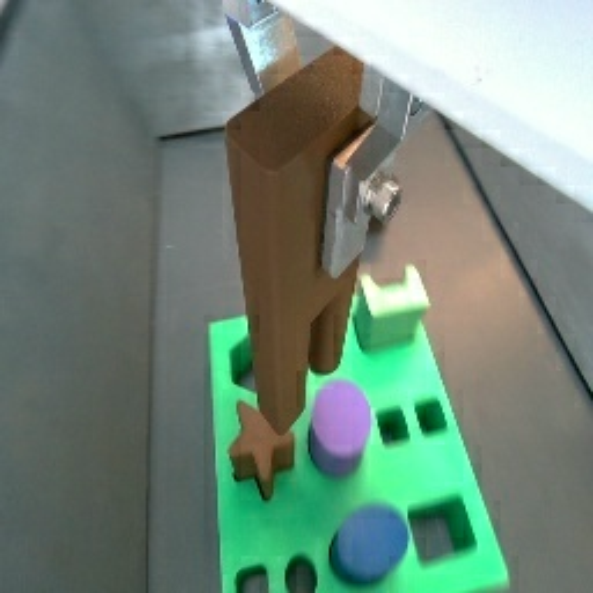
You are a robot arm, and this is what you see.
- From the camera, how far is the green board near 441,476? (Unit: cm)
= 32.5
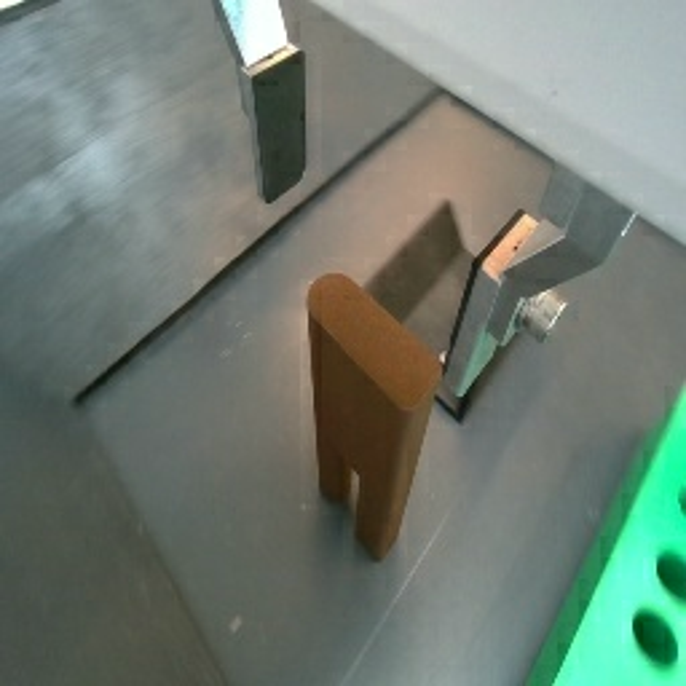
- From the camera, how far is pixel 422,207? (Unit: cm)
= 43.9
